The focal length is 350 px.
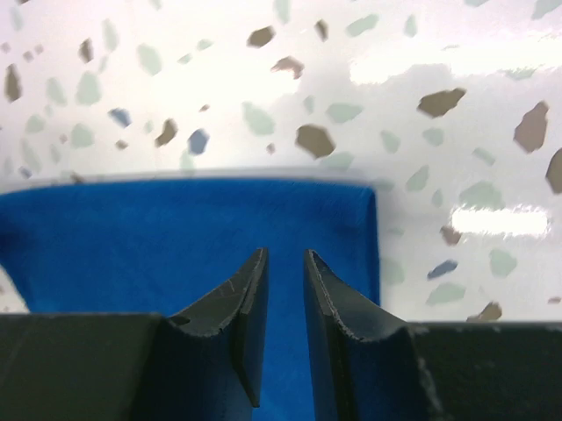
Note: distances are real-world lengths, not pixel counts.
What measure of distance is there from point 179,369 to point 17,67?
0.926 feet

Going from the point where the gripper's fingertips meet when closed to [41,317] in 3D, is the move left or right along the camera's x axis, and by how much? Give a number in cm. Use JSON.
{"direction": "left", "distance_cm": 2.3}

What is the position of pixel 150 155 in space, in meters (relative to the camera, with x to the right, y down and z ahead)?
(-0.087, -0.038, 0.217)

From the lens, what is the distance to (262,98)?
0.599ft

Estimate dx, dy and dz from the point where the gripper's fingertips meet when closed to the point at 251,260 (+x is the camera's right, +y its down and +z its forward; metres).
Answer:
(-0.012, -0.002, -0.023)

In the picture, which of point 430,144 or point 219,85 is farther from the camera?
point 219,85

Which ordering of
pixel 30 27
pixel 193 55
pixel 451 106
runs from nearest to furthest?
pixel 451 106 < pixel 193 55 < pixel 30 27

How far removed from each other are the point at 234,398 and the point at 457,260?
148mm

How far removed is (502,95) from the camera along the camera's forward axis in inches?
5.82

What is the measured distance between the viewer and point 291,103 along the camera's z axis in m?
0.18

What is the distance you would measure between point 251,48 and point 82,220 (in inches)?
6.85

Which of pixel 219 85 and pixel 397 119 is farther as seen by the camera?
pixel 219 85

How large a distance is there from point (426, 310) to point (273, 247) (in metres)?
0.09

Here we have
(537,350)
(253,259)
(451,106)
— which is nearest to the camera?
(537,350)

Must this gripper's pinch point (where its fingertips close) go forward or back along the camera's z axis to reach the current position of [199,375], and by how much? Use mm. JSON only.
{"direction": "back", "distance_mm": 105}

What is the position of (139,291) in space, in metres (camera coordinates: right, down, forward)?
(-0.110, 0.056, 0.254)

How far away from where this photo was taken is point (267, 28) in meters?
0.17

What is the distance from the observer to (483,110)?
0.15 metres

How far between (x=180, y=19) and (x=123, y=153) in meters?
0.09

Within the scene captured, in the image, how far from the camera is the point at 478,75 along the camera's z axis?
0.487ft

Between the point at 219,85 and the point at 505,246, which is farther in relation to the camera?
the point at 219,85

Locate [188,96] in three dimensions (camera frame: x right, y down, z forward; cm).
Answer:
(-5.7, -6.8, 19.6)

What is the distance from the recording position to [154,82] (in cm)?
20.0

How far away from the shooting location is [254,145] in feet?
0.63

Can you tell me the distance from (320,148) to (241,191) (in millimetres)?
52

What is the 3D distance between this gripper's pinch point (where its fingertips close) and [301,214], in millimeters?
49

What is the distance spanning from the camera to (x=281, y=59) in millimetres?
173
